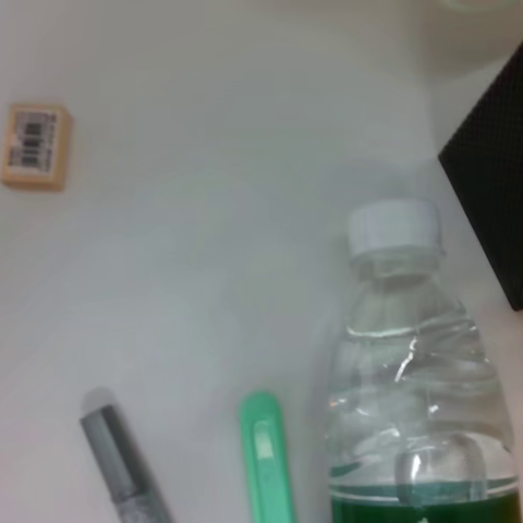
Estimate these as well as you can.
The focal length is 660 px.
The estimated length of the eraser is 3.4 centimeters.
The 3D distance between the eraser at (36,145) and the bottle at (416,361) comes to 16.3 centimeters.
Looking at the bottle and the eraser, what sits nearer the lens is the bottle.
